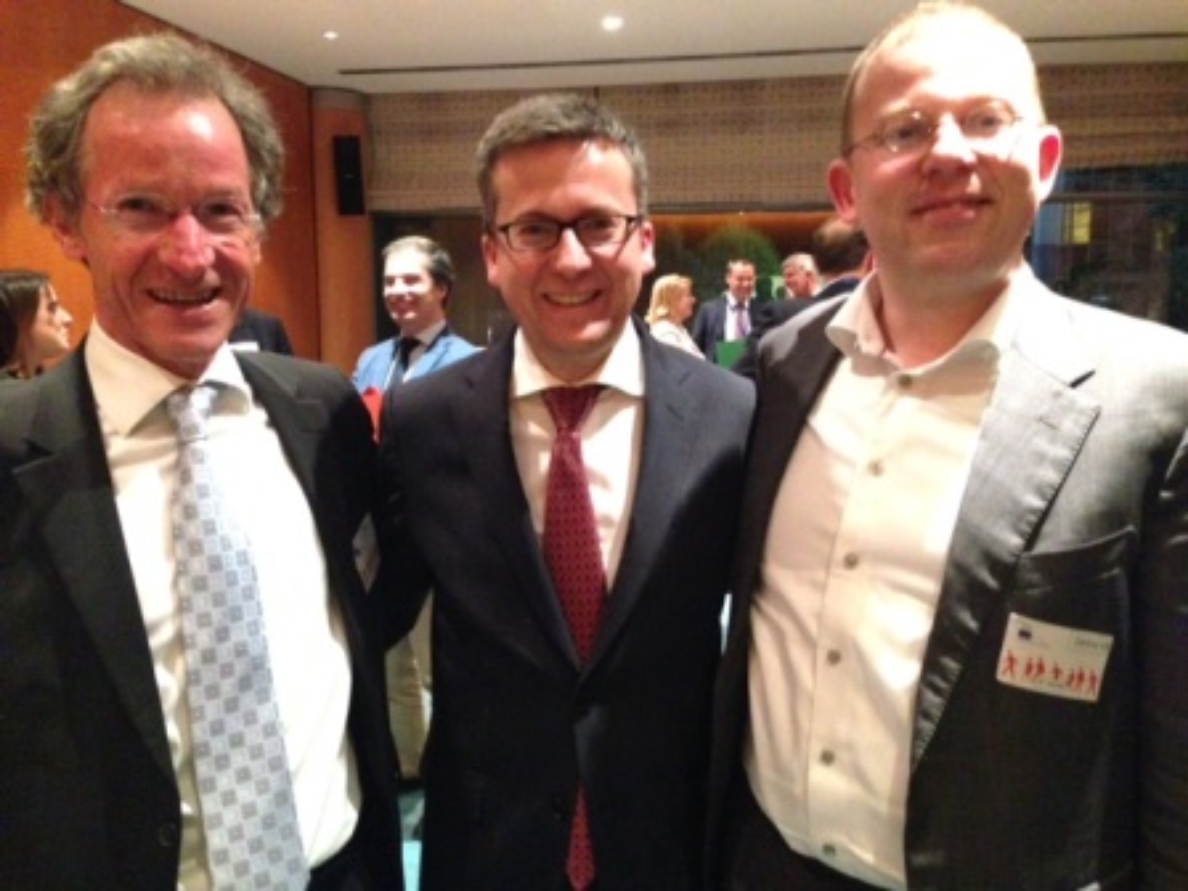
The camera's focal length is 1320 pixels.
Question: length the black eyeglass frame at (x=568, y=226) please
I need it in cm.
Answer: Around 13.4 cm.

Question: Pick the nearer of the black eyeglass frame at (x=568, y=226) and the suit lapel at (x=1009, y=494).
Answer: The suit lapel.

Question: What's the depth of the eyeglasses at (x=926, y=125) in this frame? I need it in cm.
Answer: Around 103.2 cm.

